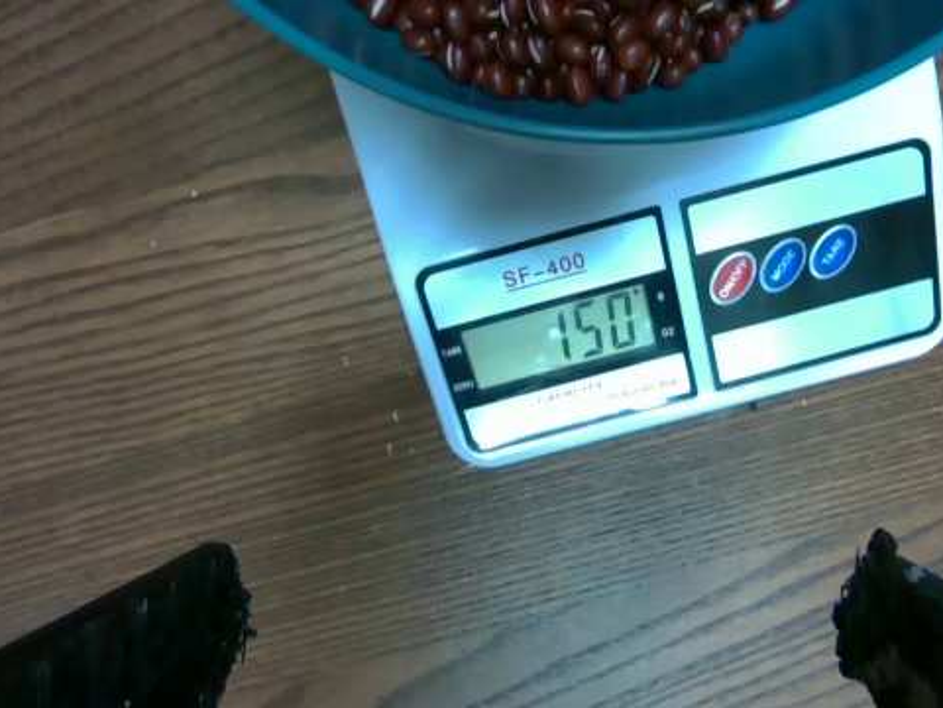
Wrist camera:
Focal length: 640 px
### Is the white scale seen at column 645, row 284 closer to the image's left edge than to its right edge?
no

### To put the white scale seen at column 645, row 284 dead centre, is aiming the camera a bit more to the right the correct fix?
yes

